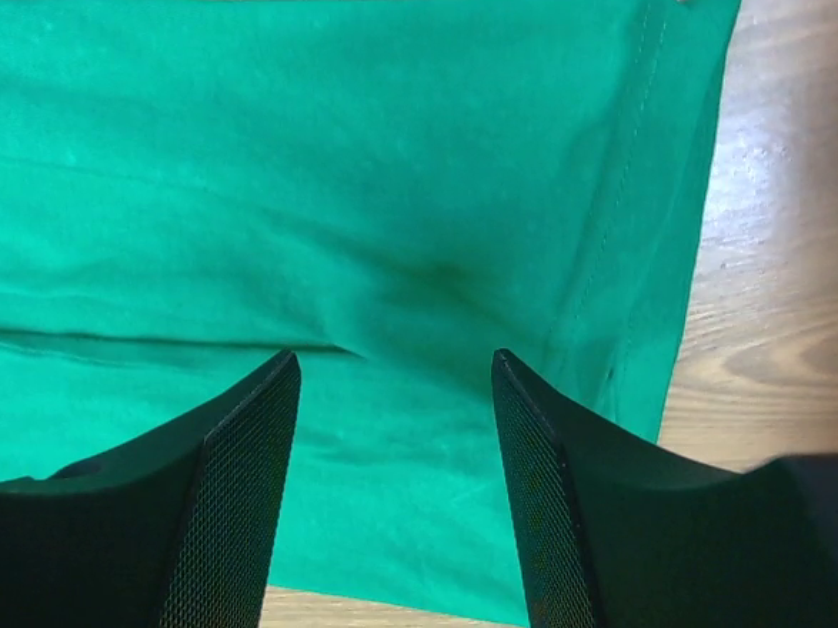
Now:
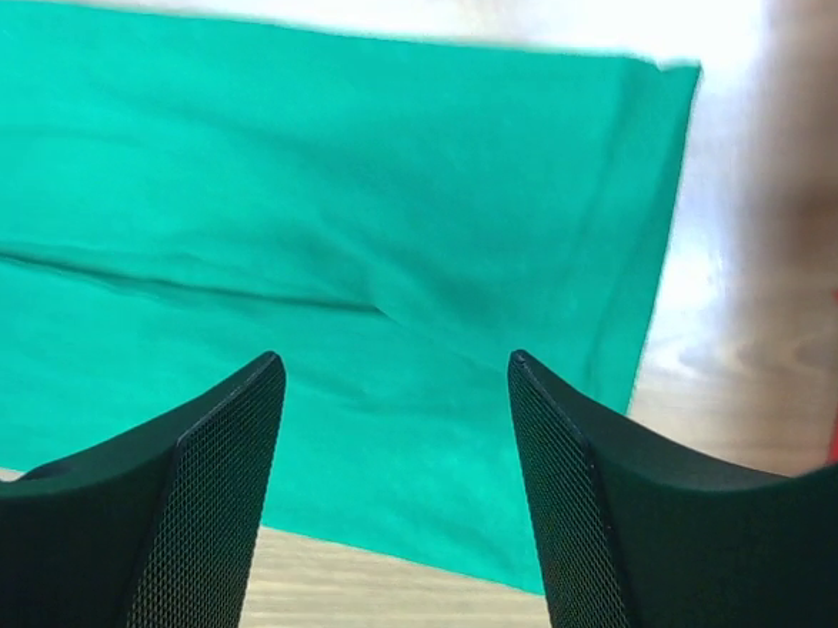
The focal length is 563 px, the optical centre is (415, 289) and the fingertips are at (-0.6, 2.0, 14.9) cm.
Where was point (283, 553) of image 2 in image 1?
[291, 605]
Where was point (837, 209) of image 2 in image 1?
out of view
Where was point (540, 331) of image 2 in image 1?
[544, 349]
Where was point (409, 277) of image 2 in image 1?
[379, 303]
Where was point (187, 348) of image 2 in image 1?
[127, 409]
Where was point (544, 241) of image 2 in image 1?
[543, 242]
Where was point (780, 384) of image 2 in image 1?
out of view
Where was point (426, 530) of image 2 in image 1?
[431, 578]
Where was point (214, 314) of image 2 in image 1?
[145, 370]
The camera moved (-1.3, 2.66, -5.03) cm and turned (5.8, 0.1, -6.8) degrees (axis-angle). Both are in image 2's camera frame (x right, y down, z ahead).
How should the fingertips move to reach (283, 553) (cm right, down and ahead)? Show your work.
Same point in image 1: (291, 605)
Lens distortion: small
Corrected for the turn = (291, 605) rotated by (-5.8, -0.1, 6.8) degrees = (240, 666)
Shift in y = 666 - 553 = 113 px
Pixels from centre = 666 - 289 = 377 px
Depth = (focal length * move down - pixels from centre * move ahead) / shift = (563 * 2.66 - 377 * (-5.03)) / 113 = (1497.58 - (-1896.31)) / 113 = 3393.89 / 113 = 30.0 cm
Right of the camera ≈ -7.1 cm
Down from the camera ≈ 14.3 cm
Offset = (right, down, depth) - fingertips = (-7.1, 14.3, 30.0) - (-0.6, 2.0, 14.9) = (-6.5, 12.3, 15.1) cm
Would closing now pinch that exact spot? no
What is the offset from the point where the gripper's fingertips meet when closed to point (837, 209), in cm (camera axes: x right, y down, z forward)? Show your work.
Same point in image 1: out of view, so can't triangulate
Depth by eye ≈ 19.4 cm
Right of the camera ≈ 14.8 cm
Down from the camera ≈ -2.8 cm
Offset = (right, down, depth) - fingertips = (14.8, -2.8, 19.4) - (-0.6, 2.0, 14.9) = (15.4, -4.8, 4.5) cm
Would closing now pinch that exact spot? no
